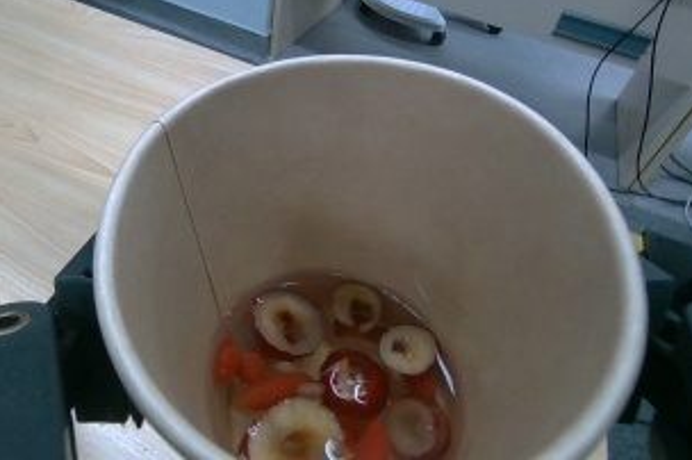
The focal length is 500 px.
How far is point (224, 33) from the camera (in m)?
1.708
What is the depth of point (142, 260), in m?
0.080
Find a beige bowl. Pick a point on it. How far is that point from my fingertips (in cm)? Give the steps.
Where the fingertips would meet: pixel (333, 224), depth ≈ 11.2 cm
Beige bowl: pixel (360, 167), depth ≈ 11.9 cm
Ahead = object depth - fingertip depth = 11.9 - 11.2 = 0.7 cm
Right of the fingertips ≈ 0.7 cm
Down from the fingertips ≈ -1.3 cm
Total distance = √(ahead² + right² + down²) = √(0.7² + 0.7² + (-1.3)²) = 1.6 cm
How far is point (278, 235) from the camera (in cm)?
12.9
